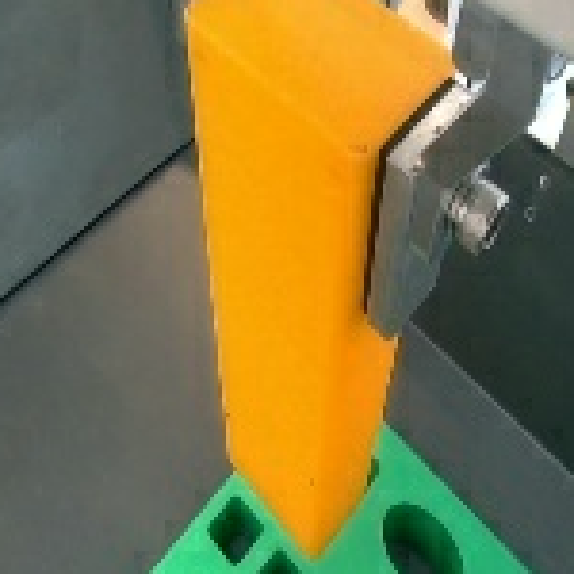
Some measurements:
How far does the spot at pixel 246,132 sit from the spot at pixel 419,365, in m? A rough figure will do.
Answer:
0.38 meters
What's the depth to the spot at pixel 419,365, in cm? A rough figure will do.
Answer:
48 centimeters
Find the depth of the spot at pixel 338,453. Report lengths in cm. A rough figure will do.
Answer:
18 centimeters
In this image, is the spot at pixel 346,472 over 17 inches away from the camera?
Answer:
No
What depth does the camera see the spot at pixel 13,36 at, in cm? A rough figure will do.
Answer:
52 centimeters
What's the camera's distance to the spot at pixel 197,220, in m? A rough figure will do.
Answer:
0.55 meters
